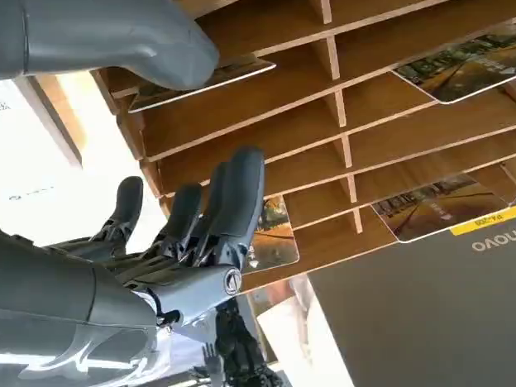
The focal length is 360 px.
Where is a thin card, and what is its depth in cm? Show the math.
Location: (445, 204)
Endpoints: (386, 224), (488, 189)
Size in pixels = √((488 - 386)² + (224 - 189)²) = 108 px
Actual size ≈ 5.4 cm
Depth = focal length × actual size / size in pixels = 360 × 5.4 / 108 = 18.0 cm
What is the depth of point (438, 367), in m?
0.27
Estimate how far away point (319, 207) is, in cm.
20.8
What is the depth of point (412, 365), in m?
0.28
